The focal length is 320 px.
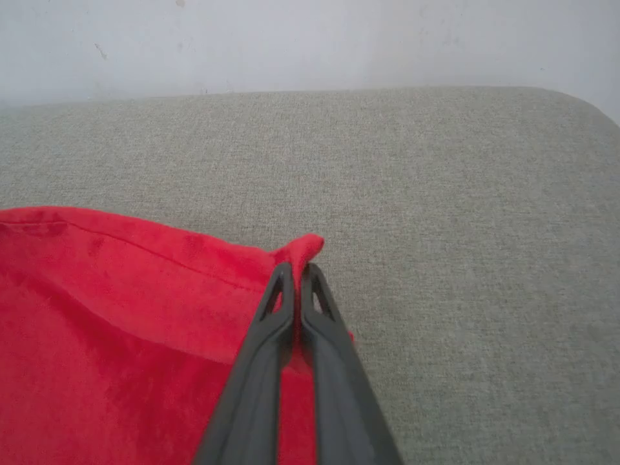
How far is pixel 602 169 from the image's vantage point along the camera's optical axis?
0.834ft

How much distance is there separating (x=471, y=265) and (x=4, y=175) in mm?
355

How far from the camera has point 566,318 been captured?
0.176 metres

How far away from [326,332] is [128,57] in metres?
0.476

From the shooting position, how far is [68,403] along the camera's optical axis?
14.3cm

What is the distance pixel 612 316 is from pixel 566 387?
57 millimetres

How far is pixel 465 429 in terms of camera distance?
0.478 ft

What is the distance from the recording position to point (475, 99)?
0.311 metres

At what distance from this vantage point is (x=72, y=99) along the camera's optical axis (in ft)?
1.480

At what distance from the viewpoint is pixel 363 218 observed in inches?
8.36

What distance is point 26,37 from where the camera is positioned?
0.374 metres

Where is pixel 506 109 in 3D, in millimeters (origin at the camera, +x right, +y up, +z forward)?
(183, 115, 300)

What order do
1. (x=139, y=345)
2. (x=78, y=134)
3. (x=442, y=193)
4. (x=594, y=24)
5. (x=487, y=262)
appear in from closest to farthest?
(x=139, y=345)
(x=487, y=262)
(x=442, y=193)
(x=78, y=134)
(x=594, y=24)

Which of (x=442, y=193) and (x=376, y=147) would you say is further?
(x=376, y=147)

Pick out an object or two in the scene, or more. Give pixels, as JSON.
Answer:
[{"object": "hemline", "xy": [144, 241]}]

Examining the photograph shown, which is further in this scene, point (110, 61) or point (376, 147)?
point (110, 61)

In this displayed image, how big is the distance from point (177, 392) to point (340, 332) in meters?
0.110

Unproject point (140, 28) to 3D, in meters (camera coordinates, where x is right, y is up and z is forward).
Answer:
(-0.204, 0.246, 0.369)
